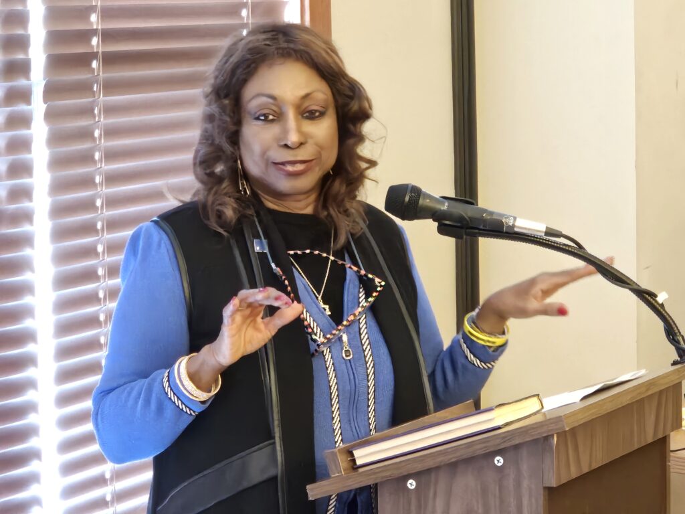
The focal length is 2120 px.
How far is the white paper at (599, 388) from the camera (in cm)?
239.4
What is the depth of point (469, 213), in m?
2.400
